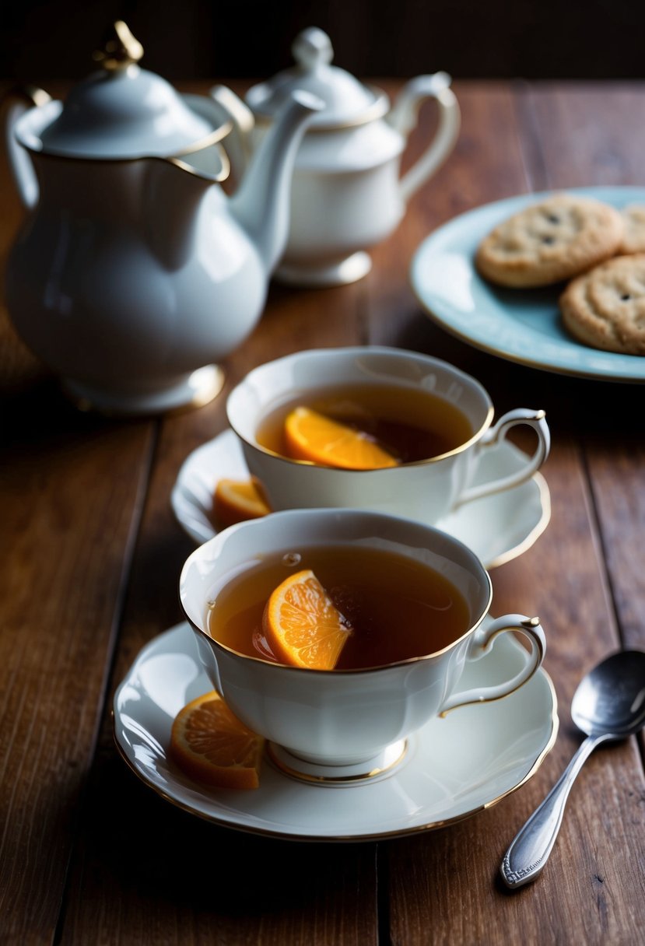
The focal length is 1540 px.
The distance from the cookie on plate at pixel 551,241 to the orange slice in tea at pixel 332,443 is 224 millimeters.
The white teapot at pixel 343,160 has a depth from the camera of 802 millimeters.
Of the spot at 443,791 and the cookie on plate at pixel 551,241, the one farther from the camera is the cookie on plate at pixel 551,241.
The estimated depth of the spot at 472,225 from the camera is 847 millimeters.
Measured point to point, the white saucer at pixel 355,809 and the teapot lid at pixel 127,112 are 341 millimeters apart.
